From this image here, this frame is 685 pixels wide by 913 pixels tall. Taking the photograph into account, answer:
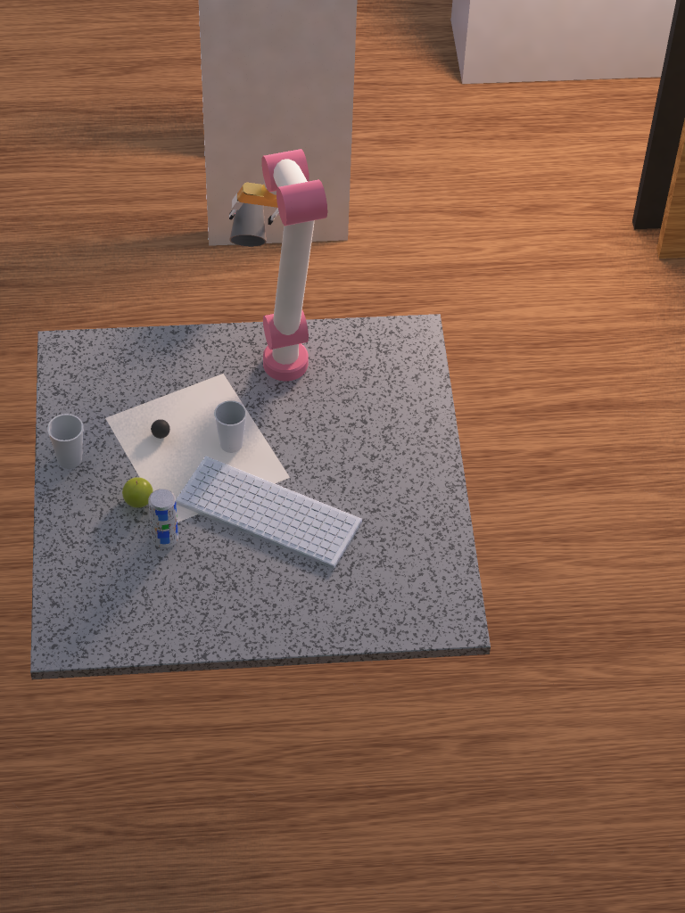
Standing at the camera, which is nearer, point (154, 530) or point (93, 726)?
point (154, 530)

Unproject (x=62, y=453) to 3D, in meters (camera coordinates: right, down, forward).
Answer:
(-0.567, -0.006, 3.933)

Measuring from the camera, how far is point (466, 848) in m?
4.364

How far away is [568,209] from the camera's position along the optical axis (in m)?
5.636

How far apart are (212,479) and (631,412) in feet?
5.259

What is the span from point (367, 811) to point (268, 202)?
1.401 m

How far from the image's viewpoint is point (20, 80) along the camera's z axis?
5924 mm

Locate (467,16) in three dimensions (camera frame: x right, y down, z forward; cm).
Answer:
(37.3, -131.1, 577.3)

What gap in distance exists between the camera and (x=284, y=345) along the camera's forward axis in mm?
4066

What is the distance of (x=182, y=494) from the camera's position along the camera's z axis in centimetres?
393.1

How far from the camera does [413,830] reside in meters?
4.388

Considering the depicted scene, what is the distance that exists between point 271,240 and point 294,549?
1839 mm

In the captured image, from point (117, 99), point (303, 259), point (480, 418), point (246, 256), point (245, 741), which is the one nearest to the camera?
point (303, 259)

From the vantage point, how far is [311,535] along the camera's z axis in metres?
3.872

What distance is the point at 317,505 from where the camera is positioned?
12.859ft

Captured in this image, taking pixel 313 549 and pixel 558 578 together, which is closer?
pixel 313 549

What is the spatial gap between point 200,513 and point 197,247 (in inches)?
68.74
